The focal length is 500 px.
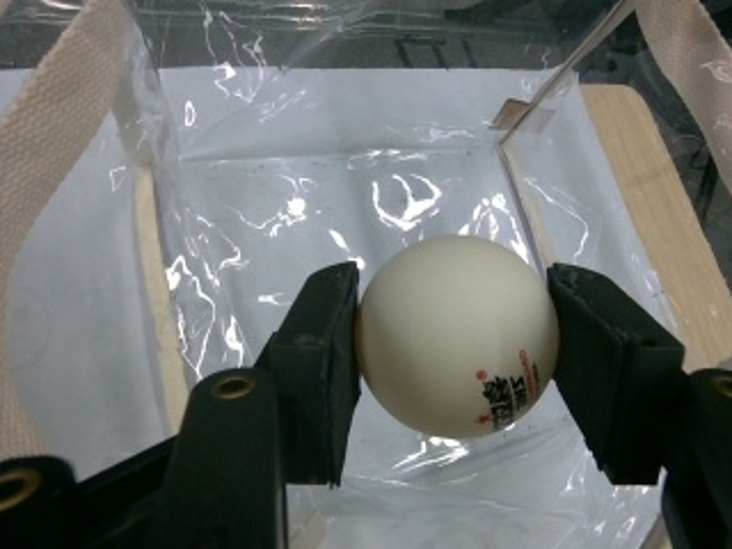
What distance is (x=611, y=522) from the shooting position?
0.286m

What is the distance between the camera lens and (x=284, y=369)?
0.071 metres

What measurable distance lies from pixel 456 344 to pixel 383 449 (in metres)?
0.220

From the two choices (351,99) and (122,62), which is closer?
(122,62)

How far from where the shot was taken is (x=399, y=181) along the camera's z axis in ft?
1.087

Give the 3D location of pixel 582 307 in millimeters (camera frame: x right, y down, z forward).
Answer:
(35, 5, 77)

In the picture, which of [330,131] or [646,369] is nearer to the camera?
[646,369]

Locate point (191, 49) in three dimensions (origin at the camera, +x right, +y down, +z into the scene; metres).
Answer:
(-0.110, -0.143, 0.325)

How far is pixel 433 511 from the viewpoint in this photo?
0.267m

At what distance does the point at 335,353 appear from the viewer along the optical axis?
74 millimetres

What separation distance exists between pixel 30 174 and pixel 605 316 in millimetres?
145

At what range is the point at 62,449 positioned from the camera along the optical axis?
24.2cm

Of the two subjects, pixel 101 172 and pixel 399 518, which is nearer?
pixel 399 518

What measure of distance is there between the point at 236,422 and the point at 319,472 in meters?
0.018

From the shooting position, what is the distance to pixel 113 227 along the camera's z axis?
279 millimetres

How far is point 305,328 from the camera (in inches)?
2.95

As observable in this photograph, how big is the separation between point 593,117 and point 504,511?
0.321 metres

